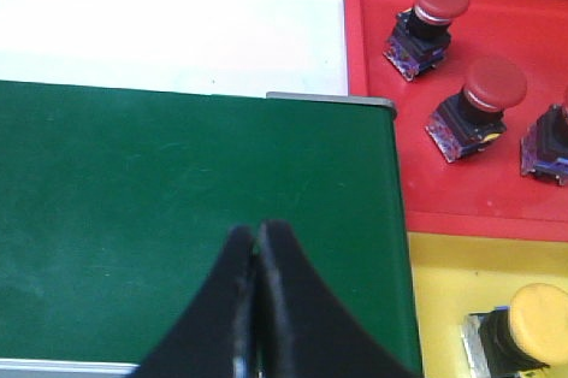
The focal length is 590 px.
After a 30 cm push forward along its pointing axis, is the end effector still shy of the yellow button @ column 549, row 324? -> nope
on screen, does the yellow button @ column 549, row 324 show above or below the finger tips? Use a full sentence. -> In the 2D image, the yellow button @ column 549, row 324 is below the finger tips.
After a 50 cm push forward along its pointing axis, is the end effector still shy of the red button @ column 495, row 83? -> nope
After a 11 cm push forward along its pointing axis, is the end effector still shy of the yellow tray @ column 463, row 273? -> yep
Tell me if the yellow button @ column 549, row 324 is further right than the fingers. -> yep
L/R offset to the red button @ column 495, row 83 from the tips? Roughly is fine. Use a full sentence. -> The lateral shift required before the jaws line up with the red button @ column 495, row 83 is 14 cm to the right.
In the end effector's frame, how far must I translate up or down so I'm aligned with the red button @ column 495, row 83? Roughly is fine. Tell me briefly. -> Move the gripper 4 cm down.
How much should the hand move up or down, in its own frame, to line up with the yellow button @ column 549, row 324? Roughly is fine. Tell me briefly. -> You'd move 12 cm down.
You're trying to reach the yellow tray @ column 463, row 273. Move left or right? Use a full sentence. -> In the photo, the yellow tray @ column 463, row 273 is found to the right of the gripper.
